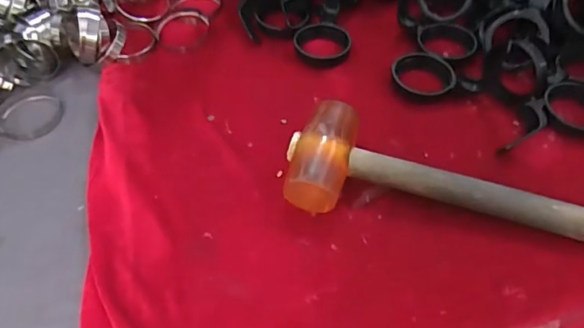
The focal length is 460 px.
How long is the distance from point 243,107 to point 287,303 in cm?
23.9

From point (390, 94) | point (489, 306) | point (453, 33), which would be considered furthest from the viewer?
point (453, 33)

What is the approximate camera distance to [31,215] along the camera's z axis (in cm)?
46.6

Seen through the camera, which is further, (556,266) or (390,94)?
(390,94)

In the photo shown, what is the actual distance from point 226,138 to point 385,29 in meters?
0.26

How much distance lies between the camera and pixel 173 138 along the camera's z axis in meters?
0.50

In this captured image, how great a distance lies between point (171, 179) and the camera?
464mm

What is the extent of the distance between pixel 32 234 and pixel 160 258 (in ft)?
0.47

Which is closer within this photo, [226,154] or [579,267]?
[579,267]

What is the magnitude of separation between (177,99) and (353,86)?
0.679 ft

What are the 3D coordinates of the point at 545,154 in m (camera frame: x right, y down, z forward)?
(0.267, -0.010, 0.484)

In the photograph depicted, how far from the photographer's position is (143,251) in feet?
1.36

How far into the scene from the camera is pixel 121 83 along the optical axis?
21.59 inches

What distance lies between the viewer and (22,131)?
1.734 ft

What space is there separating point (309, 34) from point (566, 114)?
31.3 centimetres

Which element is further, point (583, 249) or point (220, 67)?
point (220, 67)

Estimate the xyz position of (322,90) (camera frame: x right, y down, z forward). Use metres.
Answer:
(0.036, -0.087, 0.546)

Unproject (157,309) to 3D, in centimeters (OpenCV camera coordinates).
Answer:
(-11.2, 12.1, 38.3)

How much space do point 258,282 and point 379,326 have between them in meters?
0.11

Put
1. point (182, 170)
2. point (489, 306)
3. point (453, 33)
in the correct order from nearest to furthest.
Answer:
point (489, 306), point (182, 170), point (453, 33)

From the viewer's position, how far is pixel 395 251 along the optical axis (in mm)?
415

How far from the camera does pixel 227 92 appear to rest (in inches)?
21.43

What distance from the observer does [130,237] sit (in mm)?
422
